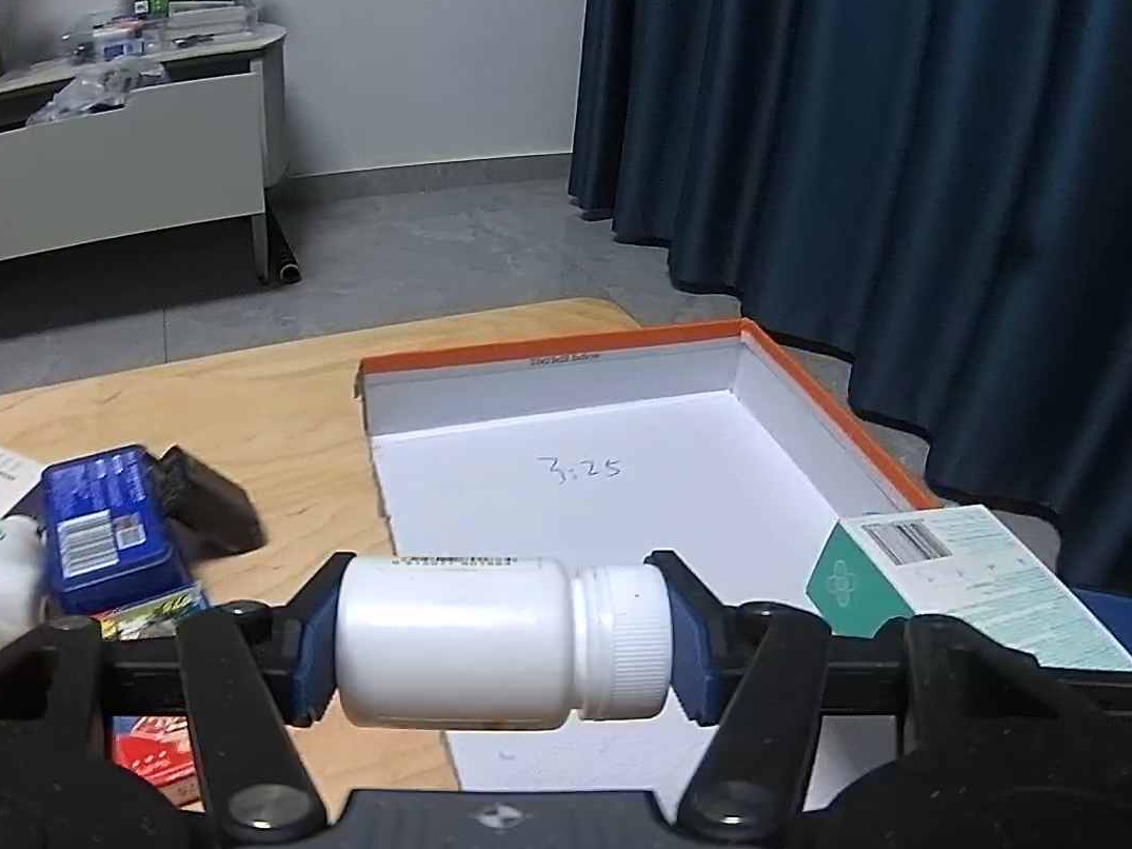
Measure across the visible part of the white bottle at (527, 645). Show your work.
Real size ≈ 5.3 cm
Endpoints: (335, 643), (672, 647)
Size in pixels = √((672 − 335)² + (647 − 643)²) = 337 px
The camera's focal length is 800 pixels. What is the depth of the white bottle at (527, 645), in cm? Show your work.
Depth = focal length × real size ÷ size in pixels = 800 × 5.3 ÷ 337 = 12.6 cm
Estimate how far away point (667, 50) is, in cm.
128.5
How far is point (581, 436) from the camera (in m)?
0.40
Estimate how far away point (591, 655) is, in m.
0.12
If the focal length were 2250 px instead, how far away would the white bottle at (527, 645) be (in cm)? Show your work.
Depth = focal length × real size ÷ size in pixels = 2250 × 5.3 ÷ 337 = 35.4 cm
